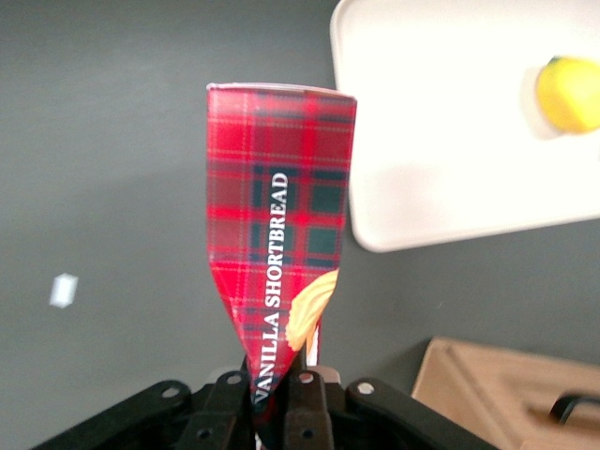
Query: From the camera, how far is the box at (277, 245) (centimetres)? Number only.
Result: 11.0
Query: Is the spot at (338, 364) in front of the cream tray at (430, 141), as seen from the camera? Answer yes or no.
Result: no
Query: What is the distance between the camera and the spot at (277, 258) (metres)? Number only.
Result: 0.111
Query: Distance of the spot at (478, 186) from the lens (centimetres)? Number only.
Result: 40.8
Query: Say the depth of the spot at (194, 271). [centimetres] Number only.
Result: 41.9
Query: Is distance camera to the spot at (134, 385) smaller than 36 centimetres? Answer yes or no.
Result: no
